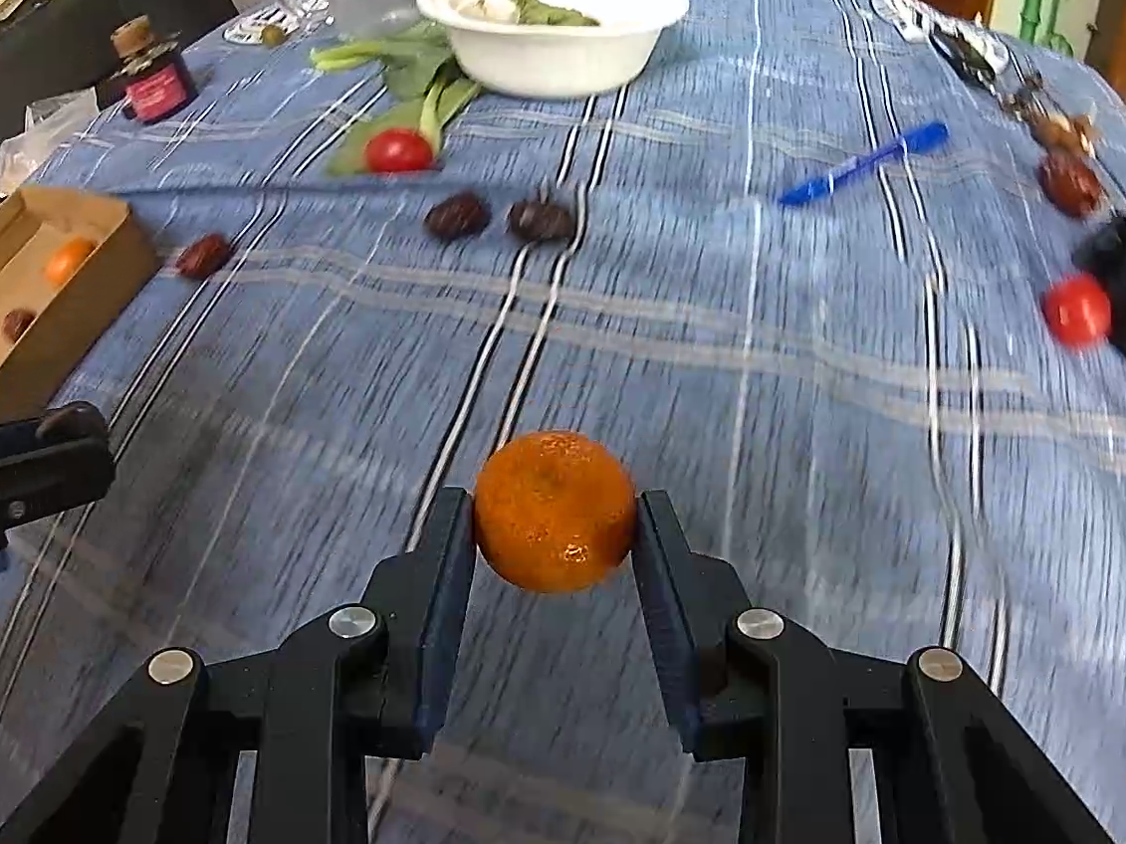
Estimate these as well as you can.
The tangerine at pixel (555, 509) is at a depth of 0.110 m.
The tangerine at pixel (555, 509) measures 0.031 m across.
